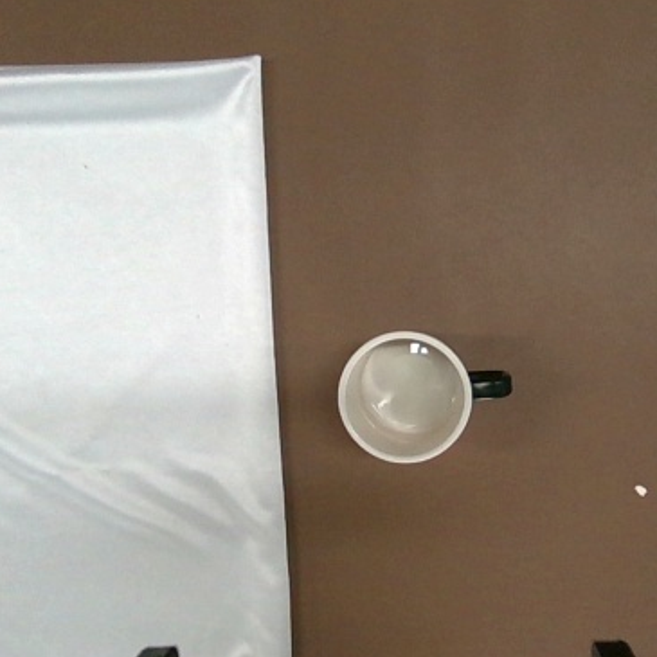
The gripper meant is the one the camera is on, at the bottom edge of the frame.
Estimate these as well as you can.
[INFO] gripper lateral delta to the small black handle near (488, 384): Right by 57 mm
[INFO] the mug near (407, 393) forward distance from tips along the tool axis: 422 mm
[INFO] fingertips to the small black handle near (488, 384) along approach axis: 387 mm
